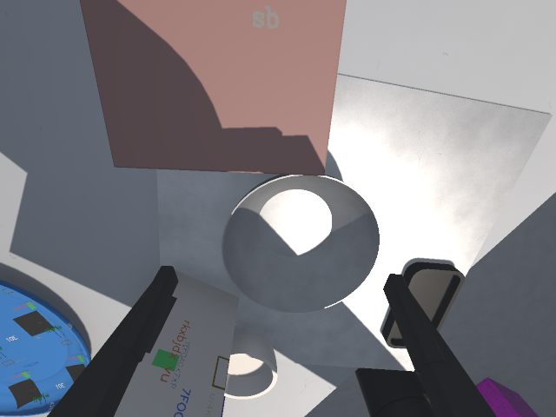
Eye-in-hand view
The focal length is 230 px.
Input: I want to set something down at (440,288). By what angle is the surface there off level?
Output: 0°
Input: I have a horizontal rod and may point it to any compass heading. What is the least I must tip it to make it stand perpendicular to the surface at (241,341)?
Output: 7°
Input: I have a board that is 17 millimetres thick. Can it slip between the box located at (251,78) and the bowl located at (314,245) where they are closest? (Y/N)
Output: N
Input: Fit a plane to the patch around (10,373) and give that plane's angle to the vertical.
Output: 90°
